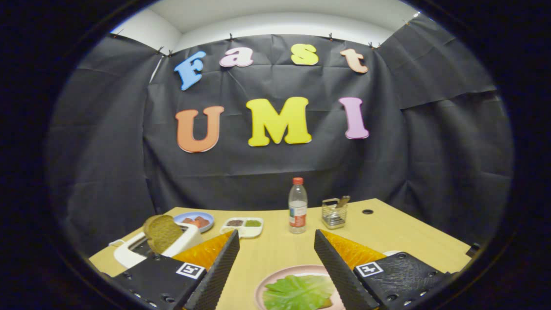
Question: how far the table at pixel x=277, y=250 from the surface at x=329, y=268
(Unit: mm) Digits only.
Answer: 398

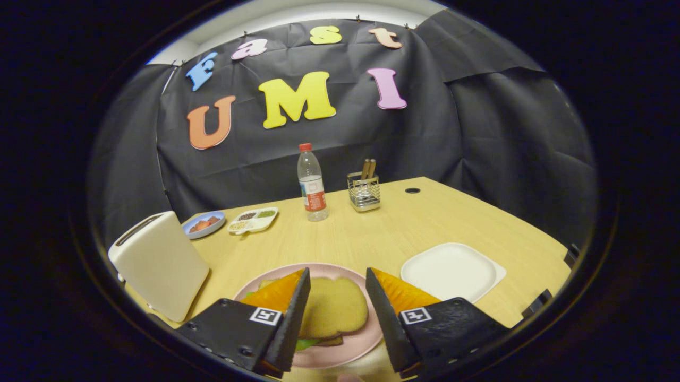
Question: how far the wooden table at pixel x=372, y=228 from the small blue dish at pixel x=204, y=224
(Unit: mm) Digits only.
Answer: 564

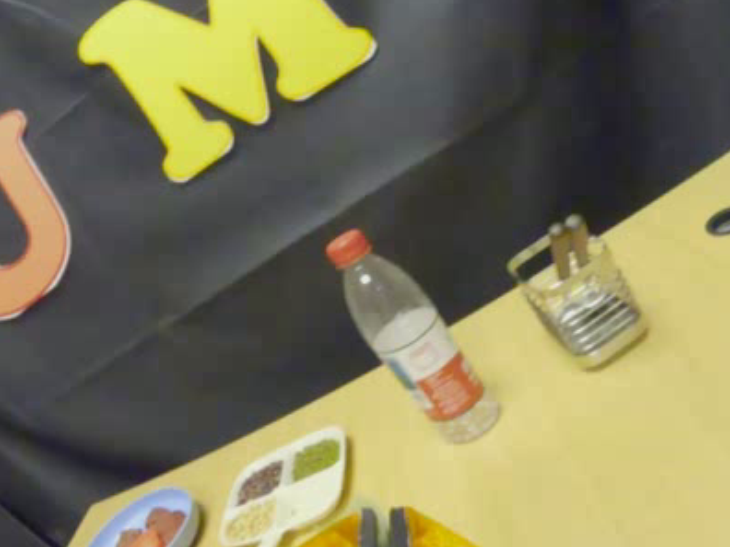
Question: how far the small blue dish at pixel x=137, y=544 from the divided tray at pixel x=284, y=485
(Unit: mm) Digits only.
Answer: 210

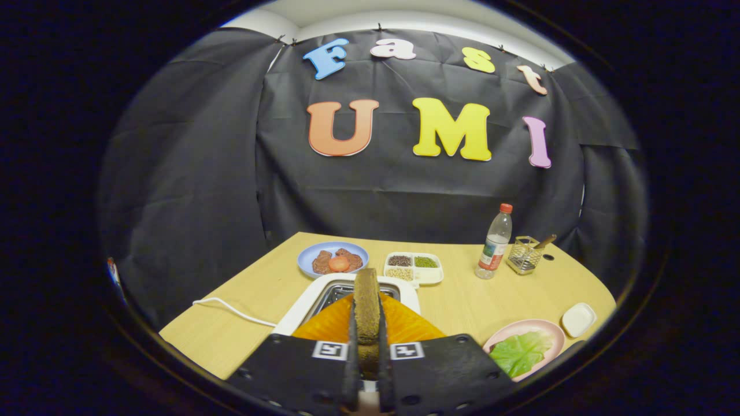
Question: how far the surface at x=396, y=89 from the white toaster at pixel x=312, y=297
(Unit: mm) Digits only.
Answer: 887

